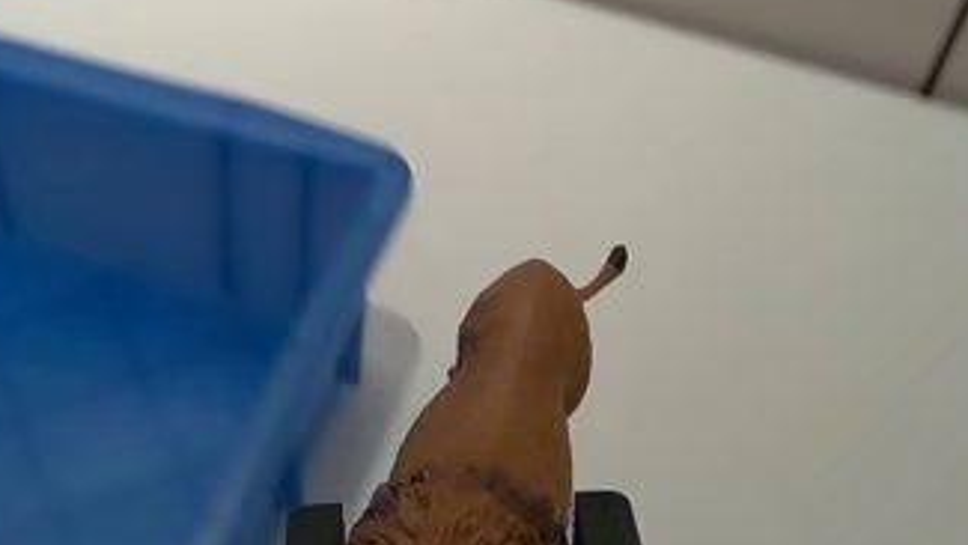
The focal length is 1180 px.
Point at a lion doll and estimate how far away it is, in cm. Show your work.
Position in the image: (486, 418)
Opposite edges: (390, 471), (572, 500)
Span in the image = √((572 − 390)² + (500 − 471)²) = 184 px
True span ≈ 2.6 cm
Distance = focal length × true span ÷ span in the image = 1180 × 2.6 ÷ 184 = 16.7 cm
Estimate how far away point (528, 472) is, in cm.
16.8
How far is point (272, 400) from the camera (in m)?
0.250
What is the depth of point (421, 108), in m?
0.437
